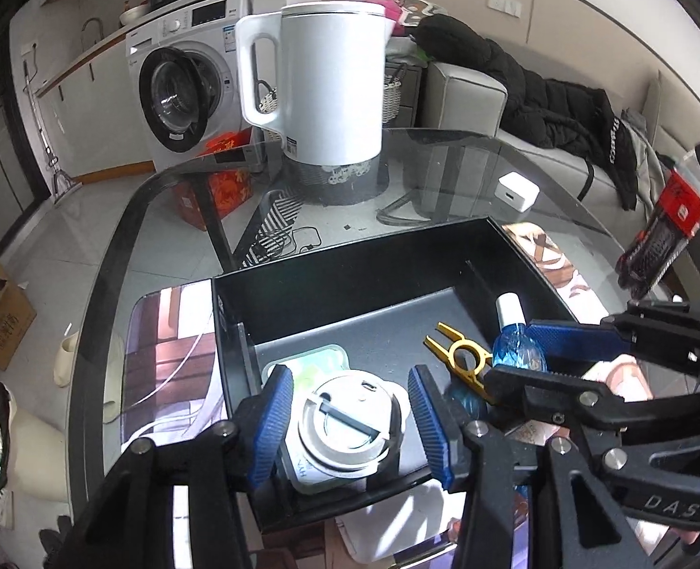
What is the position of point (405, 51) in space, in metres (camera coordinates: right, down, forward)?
(0.212, -0.906, 0.860)

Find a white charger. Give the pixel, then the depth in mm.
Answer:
[516, 190], 312 mm

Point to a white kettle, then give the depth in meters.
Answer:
[324, 83], 0.287 meters

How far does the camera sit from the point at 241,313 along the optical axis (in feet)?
0.534

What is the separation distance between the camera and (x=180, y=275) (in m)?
0.239

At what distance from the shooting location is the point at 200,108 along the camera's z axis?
825 mm

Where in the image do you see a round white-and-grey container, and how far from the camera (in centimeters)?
[348, 427], 12.5 centimeters

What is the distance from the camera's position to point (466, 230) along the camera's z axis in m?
0.181

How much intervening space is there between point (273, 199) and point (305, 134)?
0.104 meters

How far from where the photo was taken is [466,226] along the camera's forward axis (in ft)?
0.583

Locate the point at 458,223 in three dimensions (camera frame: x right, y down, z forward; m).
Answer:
(0.068, -0.039, 0.173)

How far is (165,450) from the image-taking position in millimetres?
64

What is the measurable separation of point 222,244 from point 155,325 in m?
0.105

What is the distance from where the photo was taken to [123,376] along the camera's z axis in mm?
167

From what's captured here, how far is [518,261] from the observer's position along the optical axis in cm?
15.8

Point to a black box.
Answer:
[353, 284]

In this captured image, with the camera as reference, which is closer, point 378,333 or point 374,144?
point 378,333

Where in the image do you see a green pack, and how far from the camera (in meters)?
(315, 360), 0.171 meters

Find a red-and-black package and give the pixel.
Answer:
[663, 236]

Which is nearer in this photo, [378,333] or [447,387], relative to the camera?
[447,387]

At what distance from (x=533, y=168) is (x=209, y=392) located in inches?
22.36

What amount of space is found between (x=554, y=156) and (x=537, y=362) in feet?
3.137

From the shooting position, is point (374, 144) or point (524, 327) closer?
point (524, 327)
